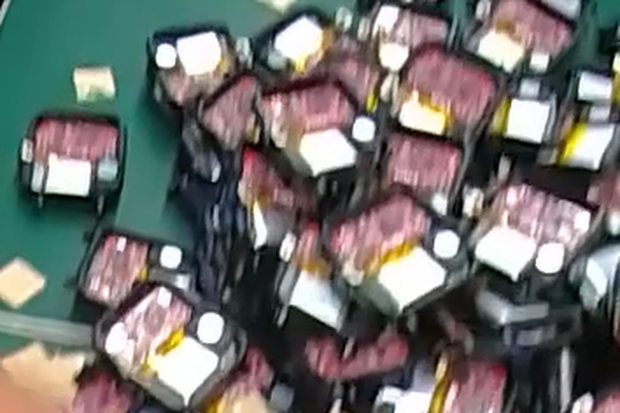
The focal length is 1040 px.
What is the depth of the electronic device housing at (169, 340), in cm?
33.7
